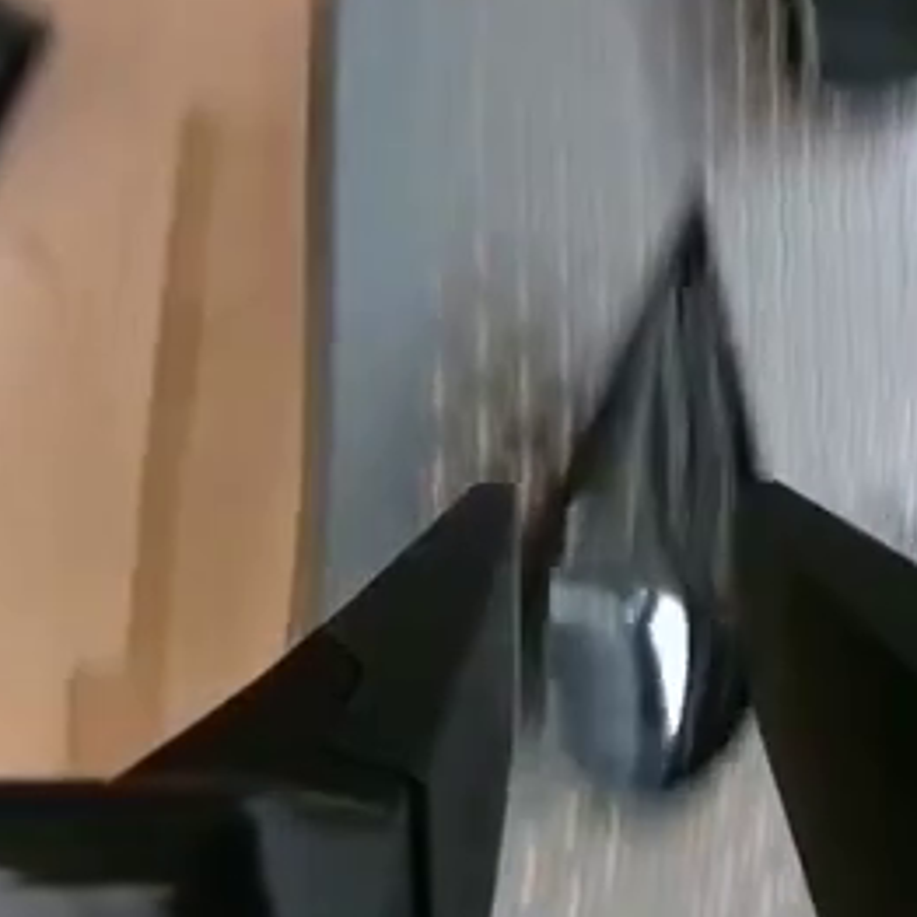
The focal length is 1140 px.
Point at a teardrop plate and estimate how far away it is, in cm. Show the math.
Location: (642, 516)
Edge pixels: (633, 796), (649, 288)
Apparent span = √((649 - 633)² + (796 - 288)²) = 508 px
True span ≈ 8.5 cm
Depth = focal length × true span / apparent span = 1140 × 8.5 / 508 = 19.1 cm
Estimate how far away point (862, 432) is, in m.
0.22
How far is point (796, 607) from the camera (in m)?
0.09
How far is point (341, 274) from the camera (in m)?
0.18
